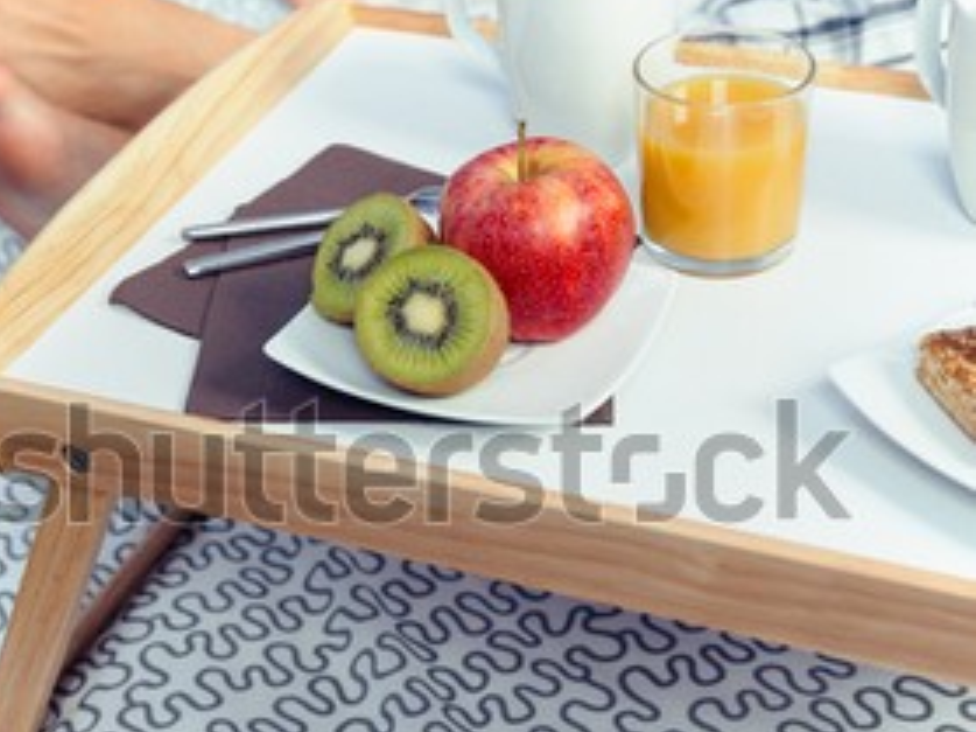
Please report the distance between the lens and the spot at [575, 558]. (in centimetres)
102.8 cm
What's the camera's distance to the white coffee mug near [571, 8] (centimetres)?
119.4 cm
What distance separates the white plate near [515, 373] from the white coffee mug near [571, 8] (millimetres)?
193 mm
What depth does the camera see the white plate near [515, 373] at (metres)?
1.087 m
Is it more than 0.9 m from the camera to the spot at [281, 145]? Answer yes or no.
yes
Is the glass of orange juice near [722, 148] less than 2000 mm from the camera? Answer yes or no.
yes
